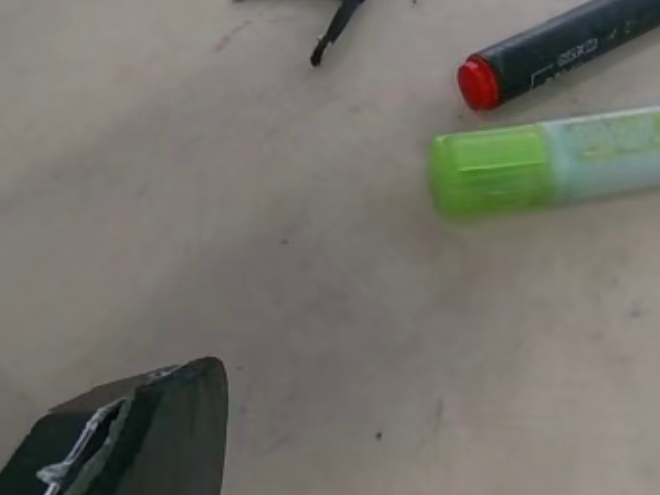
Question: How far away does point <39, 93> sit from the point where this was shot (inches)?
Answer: That's 9.4 inches.

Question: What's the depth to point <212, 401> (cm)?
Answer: The depth is 9.5 centimeters.

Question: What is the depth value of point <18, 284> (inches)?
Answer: I'd estimate 8.2 inches.

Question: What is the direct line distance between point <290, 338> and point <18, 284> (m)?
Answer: Approximately 0.074 meters.

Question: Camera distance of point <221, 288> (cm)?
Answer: About 20.4 centimeters from the camera.

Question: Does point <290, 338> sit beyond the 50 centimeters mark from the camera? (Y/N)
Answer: N

